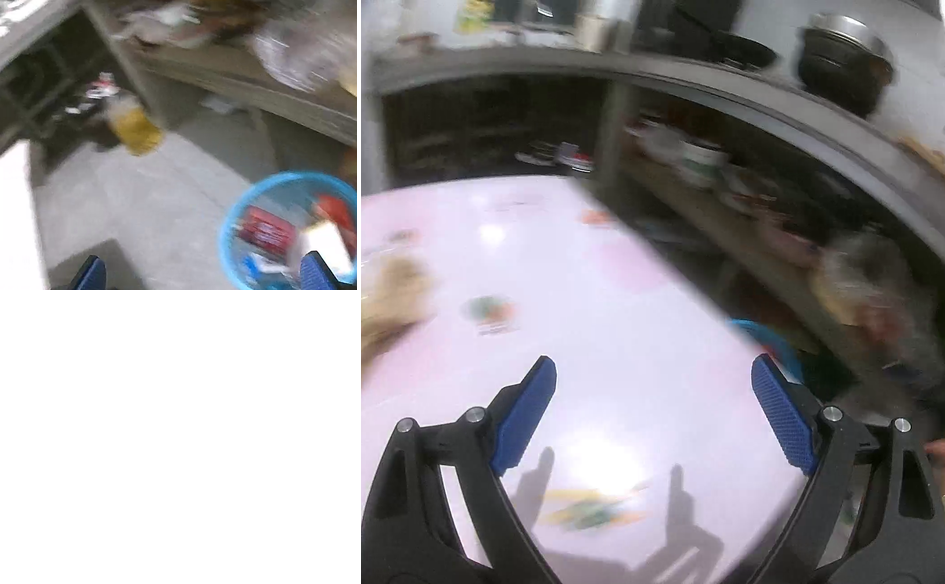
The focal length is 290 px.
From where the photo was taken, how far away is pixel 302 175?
0.48 meters

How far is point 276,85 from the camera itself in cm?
46.1

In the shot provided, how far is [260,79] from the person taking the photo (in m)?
0.50

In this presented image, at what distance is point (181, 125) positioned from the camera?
1283 millimetres

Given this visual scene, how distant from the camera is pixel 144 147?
48.74 inches

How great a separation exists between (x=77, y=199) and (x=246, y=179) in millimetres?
795

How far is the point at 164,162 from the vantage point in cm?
112.5

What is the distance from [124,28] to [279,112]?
0.75 m

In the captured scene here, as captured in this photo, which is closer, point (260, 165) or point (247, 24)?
point (247, 24)

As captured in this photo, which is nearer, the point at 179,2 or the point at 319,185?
the point at 319,185

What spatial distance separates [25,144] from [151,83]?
68.7 cm

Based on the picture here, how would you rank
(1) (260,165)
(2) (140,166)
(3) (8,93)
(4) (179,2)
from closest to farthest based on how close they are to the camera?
(4) (179,2) → (1) (260,165) → (2) (140,166) → (3) (8,93)

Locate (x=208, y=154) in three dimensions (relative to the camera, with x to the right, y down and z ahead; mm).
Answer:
(108, 34, 1032)

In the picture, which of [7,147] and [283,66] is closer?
[283,66]

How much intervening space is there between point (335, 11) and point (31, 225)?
40.9 cm

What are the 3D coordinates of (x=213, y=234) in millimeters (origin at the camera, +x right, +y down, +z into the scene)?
(94, 243, 752)

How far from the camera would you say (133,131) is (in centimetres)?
120.1

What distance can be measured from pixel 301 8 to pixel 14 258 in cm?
40.5

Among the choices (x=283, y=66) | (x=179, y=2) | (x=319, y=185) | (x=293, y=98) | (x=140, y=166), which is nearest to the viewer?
(x=283, y=66)

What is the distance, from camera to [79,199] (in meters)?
1.23

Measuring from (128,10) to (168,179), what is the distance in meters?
0.67

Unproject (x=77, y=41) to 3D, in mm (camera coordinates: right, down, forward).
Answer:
(-552, -580, 1432)

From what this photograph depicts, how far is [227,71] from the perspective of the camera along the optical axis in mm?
587
